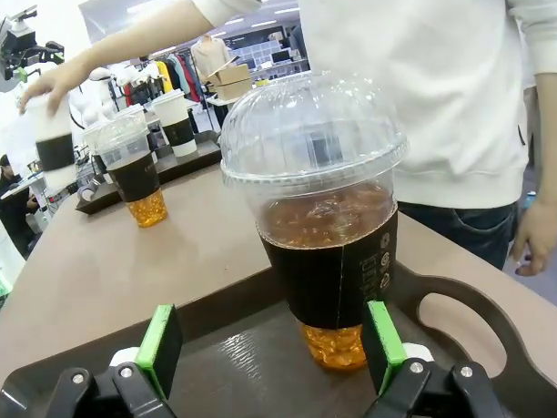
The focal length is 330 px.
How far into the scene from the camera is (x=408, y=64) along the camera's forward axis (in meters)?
0.352

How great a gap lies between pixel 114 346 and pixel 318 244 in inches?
8.53

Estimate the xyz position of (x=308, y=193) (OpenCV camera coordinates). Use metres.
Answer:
(0.012, -0.006, 0.129)

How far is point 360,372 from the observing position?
197mm

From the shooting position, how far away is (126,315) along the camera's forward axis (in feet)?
1.035

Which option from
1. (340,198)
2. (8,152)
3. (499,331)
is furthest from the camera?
(8,152)

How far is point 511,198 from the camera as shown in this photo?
0.383 metres

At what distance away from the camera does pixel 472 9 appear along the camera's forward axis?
0.914ft

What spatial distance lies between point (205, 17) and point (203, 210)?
323 mm

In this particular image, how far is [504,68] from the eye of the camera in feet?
1.008

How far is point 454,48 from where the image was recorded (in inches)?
12.26

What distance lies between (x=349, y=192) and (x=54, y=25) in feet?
13.575

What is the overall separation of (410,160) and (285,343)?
0.941 feet

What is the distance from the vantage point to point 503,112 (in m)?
0.328

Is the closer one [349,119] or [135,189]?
[349,119]

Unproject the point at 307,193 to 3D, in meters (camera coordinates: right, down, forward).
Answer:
(0.011, -0.006, 0.129)

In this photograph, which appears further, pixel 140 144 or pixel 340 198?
pixel 140 144

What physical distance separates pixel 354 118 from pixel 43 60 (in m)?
0.710

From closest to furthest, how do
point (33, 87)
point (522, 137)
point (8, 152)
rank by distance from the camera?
point (522, 137) → point (33, 87) → point (8, 152)

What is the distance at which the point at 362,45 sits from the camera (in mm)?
383

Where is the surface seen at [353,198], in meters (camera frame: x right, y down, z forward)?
(0.031, -0.004, 0.133)

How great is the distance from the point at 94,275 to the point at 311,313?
0.371 meters

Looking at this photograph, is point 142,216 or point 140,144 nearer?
point 140,144
